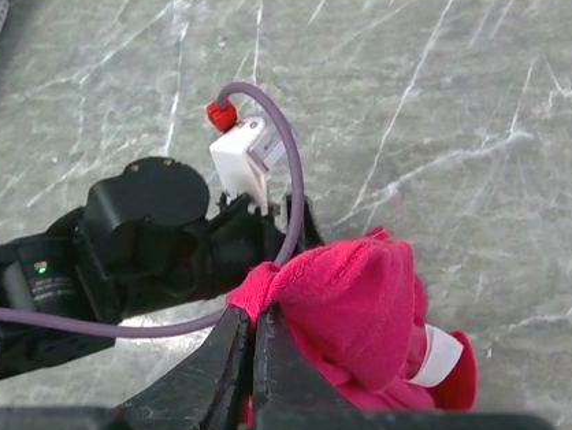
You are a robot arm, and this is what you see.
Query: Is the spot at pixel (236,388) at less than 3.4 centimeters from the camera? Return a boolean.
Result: false
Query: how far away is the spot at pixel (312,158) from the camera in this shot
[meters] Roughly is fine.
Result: 0.59 meters
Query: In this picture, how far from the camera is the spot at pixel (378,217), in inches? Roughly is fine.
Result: 22 inches
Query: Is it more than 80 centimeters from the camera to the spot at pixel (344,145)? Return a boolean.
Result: false
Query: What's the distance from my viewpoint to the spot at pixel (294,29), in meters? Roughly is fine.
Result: 0.67 meters
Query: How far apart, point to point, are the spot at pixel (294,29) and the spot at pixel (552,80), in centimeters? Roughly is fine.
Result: 30 centimeters
